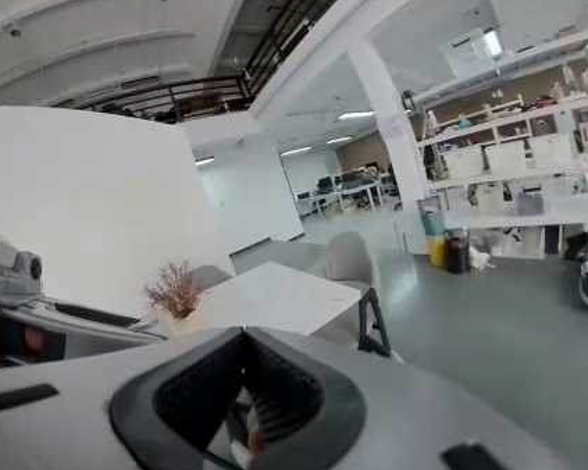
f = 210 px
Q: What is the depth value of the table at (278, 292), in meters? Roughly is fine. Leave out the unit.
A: 0.84
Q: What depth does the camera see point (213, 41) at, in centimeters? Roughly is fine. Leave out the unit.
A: 353
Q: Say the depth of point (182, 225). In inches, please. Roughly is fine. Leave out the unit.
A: 64
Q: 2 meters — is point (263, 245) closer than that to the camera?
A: Nope
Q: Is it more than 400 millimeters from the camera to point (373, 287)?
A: Yep
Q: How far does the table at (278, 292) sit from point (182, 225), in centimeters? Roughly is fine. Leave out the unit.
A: 122
